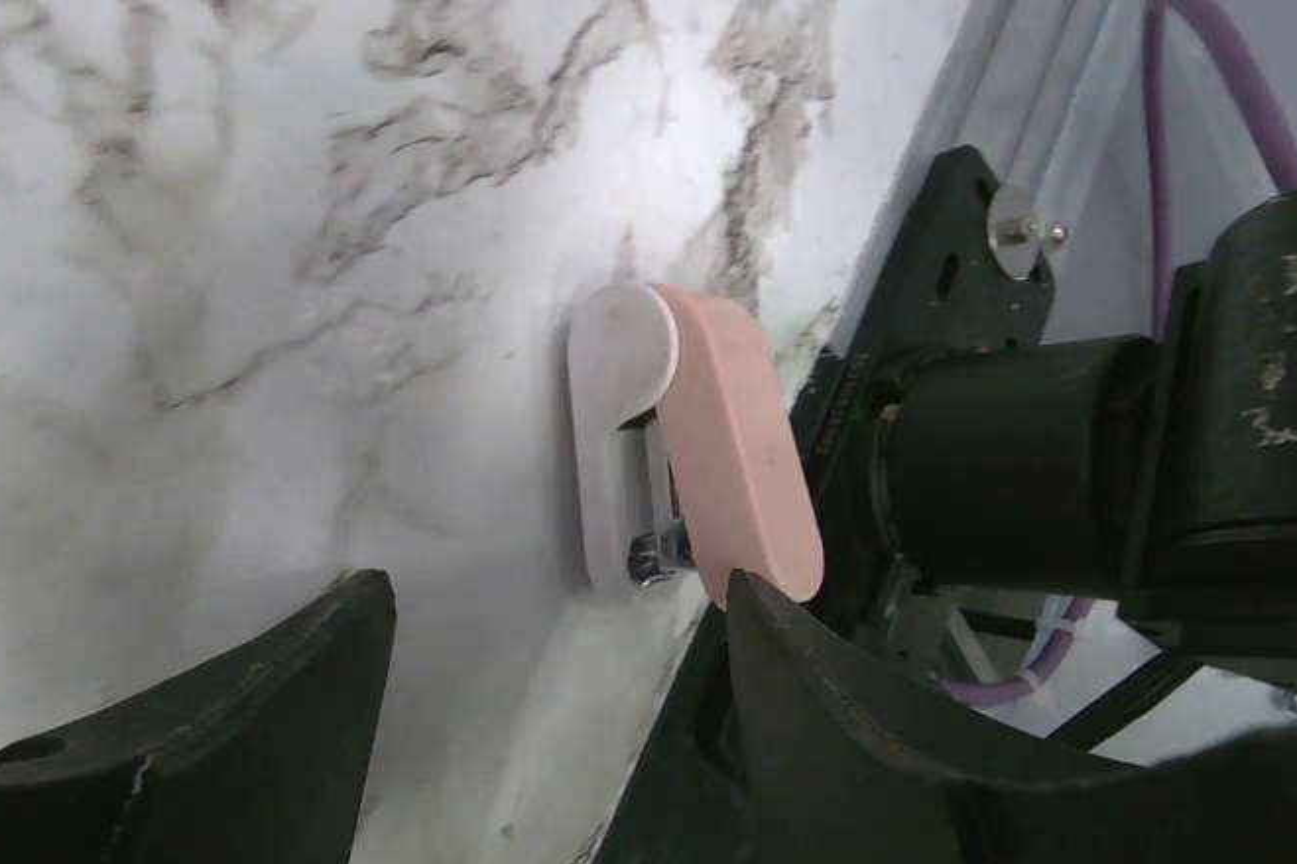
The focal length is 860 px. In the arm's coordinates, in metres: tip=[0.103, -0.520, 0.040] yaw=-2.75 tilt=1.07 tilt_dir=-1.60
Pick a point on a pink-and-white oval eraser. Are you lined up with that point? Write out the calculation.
Pink-and-white oval eraser: pixel (741, 473)
Spot straight below the gripper: (488, 583)
Offset right in the image ~ 0.026 m
Offset up in the image ~ 0.021 m
Image right, in the arm's axes = (cos(yaw), sin(yaw)) = (cos(-2.75), sin(-2.75)) = (-0.924, -0.382)
Image up, in the arm's axes = (-sin(yaw), cos(yaw)) = (0.382, -0.924)
Move = offset right * image right + offset up * image up = 0.026 * (-0.924, -0.382) + 0.021 * (0.382, -0.924) = (-0.016, -0.029) m
Target = tip + move = (0.103, -0.520) + (-0.016, -0.029) = (0.087, -0.549) m
Length of the move = sqrt((-0.016)**2 + (-0.029)**2) = 0.033 m
Lined up (within 0.02 m)? 0.033 >= 0.02, so no
